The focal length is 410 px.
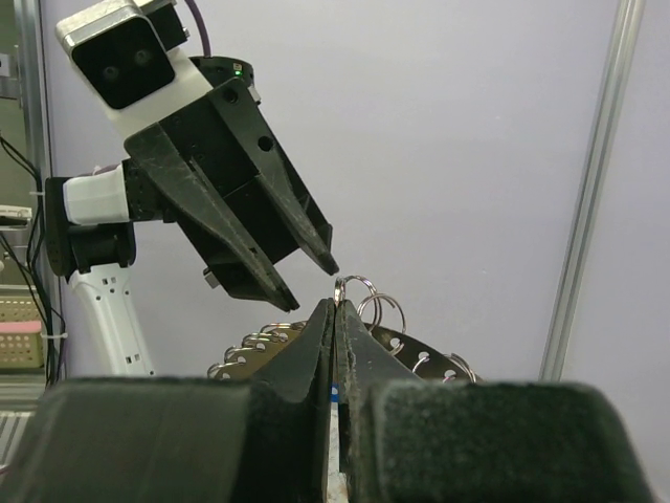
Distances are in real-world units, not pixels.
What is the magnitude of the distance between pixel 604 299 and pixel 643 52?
45.3 centimetres

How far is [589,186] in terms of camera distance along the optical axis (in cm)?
81.5

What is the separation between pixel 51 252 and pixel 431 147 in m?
0.635

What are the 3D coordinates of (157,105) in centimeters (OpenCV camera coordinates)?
(-9.9, -8.3, 22.3)

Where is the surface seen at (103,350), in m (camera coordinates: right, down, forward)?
(-0.285, 0.114, 0.491)

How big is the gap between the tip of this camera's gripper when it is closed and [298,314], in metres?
0.687

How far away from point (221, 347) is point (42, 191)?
421 millimetres

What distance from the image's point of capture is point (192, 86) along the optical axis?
0.746ft

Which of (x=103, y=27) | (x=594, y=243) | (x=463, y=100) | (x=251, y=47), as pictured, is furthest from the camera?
(x=594, y=243)

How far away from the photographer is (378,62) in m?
0.736

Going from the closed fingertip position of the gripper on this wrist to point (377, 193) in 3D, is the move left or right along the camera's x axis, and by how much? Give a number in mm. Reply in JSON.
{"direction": "right", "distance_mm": 75}

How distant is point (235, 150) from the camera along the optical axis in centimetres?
23.0

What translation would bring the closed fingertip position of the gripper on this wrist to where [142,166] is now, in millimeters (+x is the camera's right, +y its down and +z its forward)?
(-98, -64, 55)

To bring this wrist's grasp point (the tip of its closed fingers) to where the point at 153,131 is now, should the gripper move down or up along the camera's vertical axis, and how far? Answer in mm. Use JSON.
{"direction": "up", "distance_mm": 82}

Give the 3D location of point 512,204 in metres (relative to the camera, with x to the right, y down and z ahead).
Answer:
(0.351, -0.104, 0.824)

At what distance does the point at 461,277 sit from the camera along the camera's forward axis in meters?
0.847

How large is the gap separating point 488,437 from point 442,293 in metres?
0.846

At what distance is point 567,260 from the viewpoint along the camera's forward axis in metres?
0.858

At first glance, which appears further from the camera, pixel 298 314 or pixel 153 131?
pixel 298 314

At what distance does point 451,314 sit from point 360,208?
30.1cm

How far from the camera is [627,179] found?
0.744 meters

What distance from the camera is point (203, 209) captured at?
199 millimetres

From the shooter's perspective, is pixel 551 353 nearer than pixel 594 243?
No

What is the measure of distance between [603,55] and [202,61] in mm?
818

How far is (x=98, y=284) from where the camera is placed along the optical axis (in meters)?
0.500

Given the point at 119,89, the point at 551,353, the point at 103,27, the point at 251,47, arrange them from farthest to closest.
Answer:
1. the point at 551,353
2. the point at 251,47
3. the point at 119,89
4. the point at 103,27

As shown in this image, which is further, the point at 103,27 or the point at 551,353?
the point at 551,353
